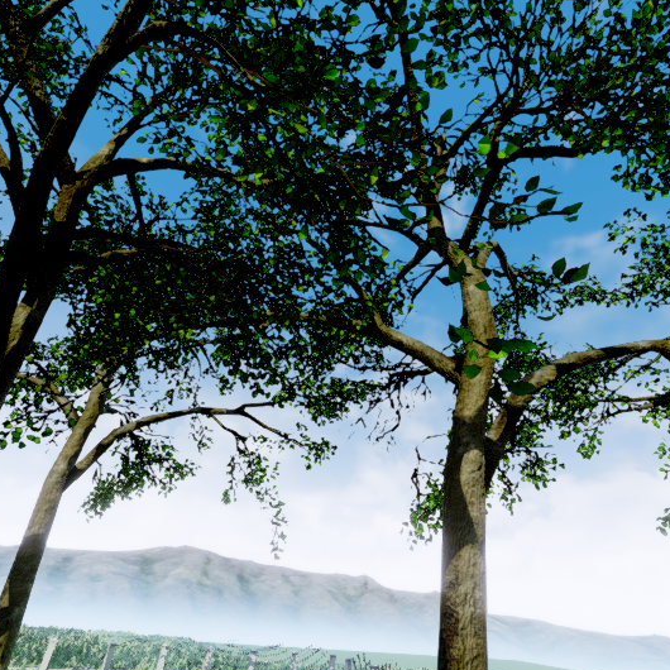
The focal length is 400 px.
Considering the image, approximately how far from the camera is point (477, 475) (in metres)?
7.00

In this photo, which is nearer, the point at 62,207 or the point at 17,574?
the point at 62,207

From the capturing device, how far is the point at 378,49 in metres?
5.53

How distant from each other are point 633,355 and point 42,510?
3722cm

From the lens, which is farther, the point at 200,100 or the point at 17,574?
the point at 17,574

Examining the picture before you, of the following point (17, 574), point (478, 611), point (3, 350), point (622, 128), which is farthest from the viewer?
point (17, 574)

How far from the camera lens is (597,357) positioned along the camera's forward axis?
9147 millimetres

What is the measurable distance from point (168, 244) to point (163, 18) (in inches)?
223

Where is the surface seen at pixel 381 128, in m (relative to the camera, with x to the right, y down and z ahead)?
(0.59, -2.53, 5.20)

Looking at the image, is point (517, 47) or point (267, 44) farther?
point (517, 47)

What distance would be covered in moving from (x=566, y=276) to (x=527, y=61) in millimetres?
10827

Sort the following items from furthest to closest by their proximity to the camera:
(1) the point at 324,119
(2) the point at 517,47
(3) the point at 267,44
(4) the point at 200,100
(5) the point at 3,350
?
(4) the point at 200,100
(2) the point at 517,47
(3) the point at 267,44
(5) the point at 3,350
(1) the point at 324,119

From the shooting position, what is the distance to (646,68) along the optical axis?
867cm

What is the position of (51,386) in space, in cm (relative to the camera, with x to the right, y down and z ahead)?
(-1576, 299, 2310)

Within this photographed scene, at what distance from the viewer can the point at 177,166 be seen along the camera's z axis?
11.8m

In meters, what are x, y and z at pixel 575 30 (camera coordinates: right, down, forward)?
(5.11, -6.35, 8.80)

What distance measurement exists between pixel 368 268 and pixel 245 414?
69.2ft

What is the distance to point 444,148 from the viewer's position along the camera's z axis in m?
14.4

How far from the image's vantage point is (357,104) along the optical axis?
4859mm

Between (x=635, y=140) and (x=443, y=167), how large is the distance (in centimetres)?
552

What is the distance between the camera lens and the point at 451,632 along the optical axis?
230 inches

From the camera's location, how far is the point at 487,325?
29.0 ft

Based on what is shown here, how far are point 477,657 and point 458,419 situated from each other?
12.5 feet
